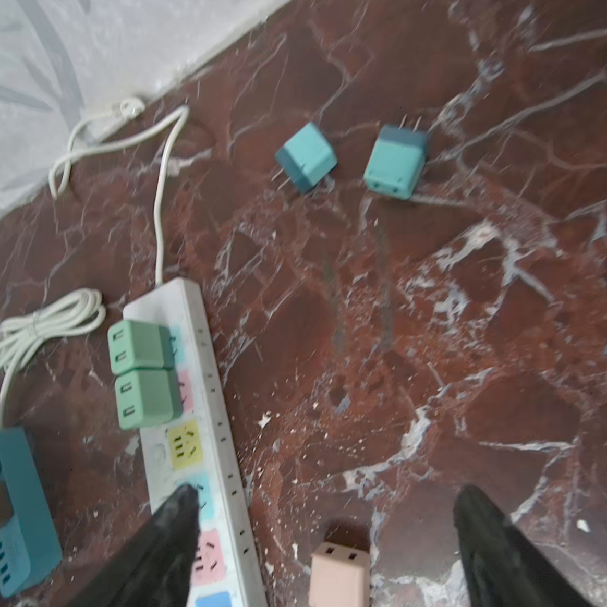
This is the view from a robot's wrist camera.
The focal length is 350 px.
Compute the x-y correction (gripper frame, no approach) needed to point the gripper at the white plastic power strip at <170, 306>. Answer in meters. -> Move 0.144 m left and 0.073 m down.
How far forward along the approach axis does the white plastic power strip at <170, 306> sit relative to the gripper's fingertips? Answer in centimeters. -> Estimated 24.3 cm.
